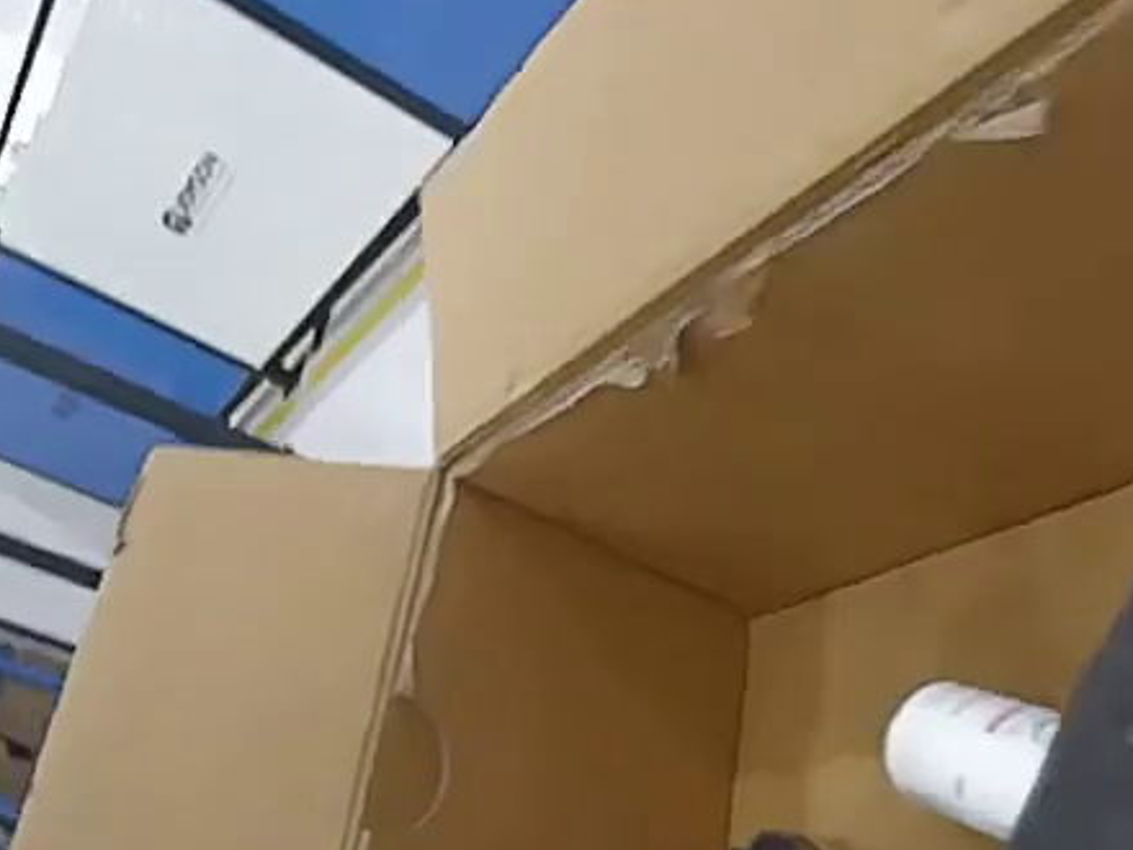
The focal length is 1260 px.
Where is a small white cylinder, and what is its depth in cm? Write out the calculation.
Location: (961, 748)
Edge pixels: (937, 809), (989, 691)
Span in the image = √((989 − 937)² + (809 − 691)²) = 129 px
Real span ≈ 3.6 cm
Depth = focal length × real span ÷ span in the image = 1260 × 3.6 ÷ 129 = 35.2 cm
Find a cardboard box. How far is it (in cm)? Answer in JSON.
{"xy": [972, 312], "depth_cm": 33.4}
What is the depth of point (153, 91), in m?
2.829
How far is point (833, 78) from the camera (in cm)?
30.7
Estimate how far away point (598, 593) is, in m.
0.471
